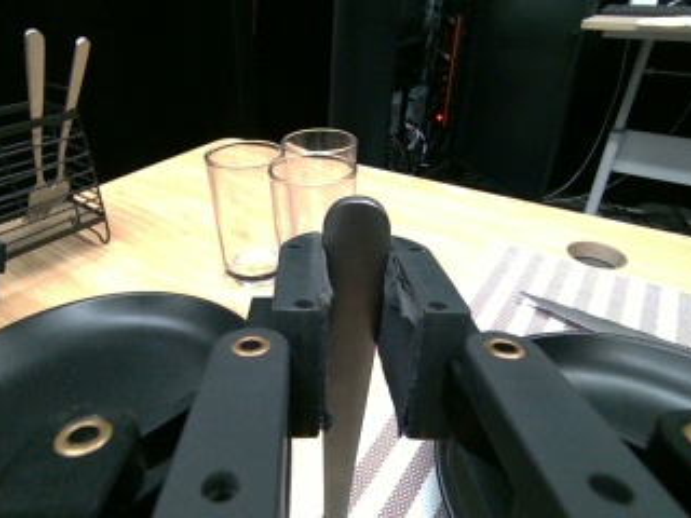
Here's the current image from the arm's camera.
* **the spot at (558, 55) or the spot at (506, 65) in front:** the spot at (558, 55)
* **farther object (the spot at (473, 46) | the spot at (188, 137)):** the spot at (473, 46)
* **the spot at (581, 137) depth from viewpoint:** 6.1 feet
